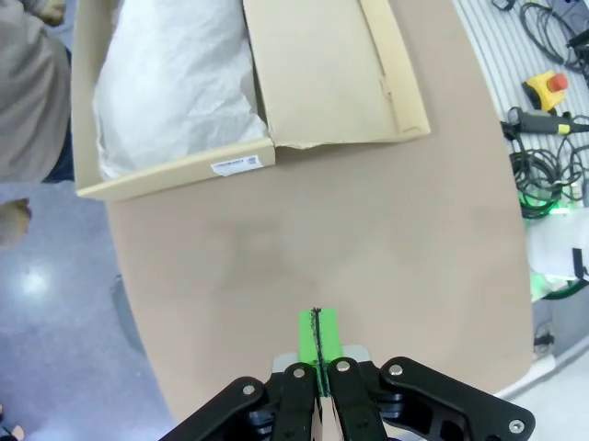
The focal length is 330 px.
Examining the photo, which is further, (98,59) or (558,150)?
(558,150)

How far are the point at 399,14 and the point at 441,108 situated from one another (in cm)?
17.0

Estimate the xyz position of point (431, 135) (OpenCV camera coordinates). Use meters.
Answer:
(0.187, -0.148, 0.439)

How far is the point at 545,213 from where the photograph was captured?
0.549 meters

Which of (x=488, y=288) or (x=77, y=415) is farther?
(x=77, y=415)

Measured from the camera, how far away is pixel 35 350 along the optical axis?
1225mm

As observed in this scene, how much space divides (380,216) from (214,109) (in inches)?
9.87

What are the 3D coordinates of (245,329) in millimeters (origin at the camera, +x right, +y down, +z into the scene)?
(-75, 122, 429)

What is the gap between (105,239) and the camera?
1.247 m

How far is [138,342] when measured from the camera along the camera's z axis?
1272mm

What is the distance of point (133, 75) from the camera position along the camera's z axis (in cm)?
31.6

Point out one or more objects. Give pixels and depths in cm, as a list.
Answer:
- red button [552, 84]: 51.1 cm

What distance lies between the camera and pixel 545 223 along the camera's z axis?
552 millimetres

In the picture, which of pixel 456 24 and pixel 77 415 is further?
pixel 77 415

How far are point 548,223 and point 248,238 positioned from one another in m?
0.583

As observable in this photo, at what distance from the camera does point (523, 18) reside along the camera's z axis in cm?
57.1

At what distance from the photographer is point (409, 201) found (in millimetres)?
440

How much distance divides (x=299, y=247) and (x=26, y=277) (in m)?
1.548
